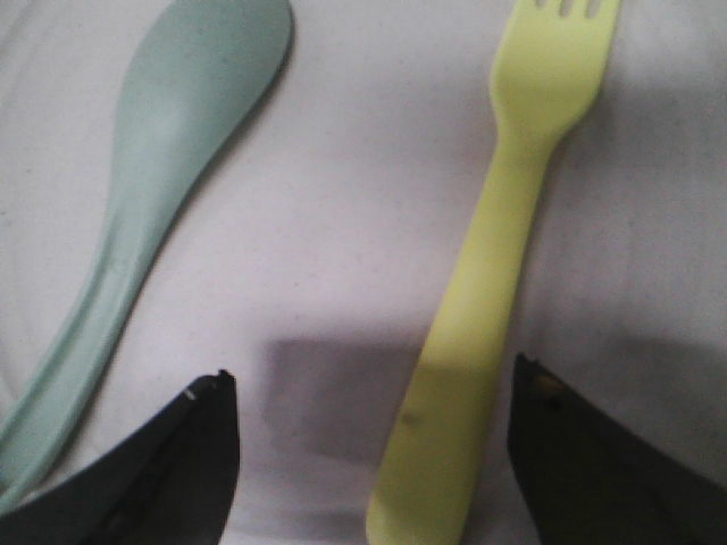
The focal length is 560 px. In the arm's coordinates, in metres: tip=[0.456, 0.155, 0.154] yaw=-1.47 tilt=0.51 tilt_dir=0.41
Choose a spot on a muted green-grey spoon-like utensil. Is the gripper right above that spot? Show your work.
Muted green-grey spoon-like utensil: at (208, 59)
Spot straight below the gripper: (389, 398)
Gap right in the picture ≈ -0.038 m
Gap up in the picture ≈ 0.082 m
Picture right, in the arm's axes = (cos(yaw), sin(yaw)) = (cos(-1.47), sin(-1.47)) = (0.101, -0.995)
Picture up, in the arm's axes = (-sin(yaw), cos(yaw)) = (0.995, 0.101)
Move = gap right × picture right + gap up × picture up = -0.038 × (0.101, -0.995) + 0.082 × (0.995, 0.101) = (0.078, 0.046) m
New position = tip + move = (0.456, 0.155) + (0.078, 0.046) = (0.534, 0.201) m
Length of the move = √(0.078² + 0.046²) = 0.091 m
Lined up (within 0.02 m)? 0.091 ≥ 0.02, so no
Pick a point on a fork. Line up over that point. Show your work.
Fork: at (549, 68)
Spot straight below the gripper: (389, 398)
Gap right in the picture ≈ 0.042 m
Gap up in the picture ≈ 0.077 m
Picture right, in the arm's axes = (cos(yaw), sin(yaw)) = (cos(-1.47), sin(-1.47)) = (0.101, -0.995)
Picture up, in the arm's axes = (-sin(yaw), cos(yaw)) = (0.995, 0.101)
Move = gap right × picture right + gap up × picture up = 0.042 × (0.101, -0.995) + 0.077 × (0.995, 0.101) = (0.081, -0.034) m
New position = tip + move = (0.456, 0.155) + (0.081, -0.034) = (0.537, 0.121) m
Length of the move = √(0.081² + (-0.034)²) = 0.088 m
Lined up to begin with (within 0.02 m)? 0.088 ≥ 0.02, so no
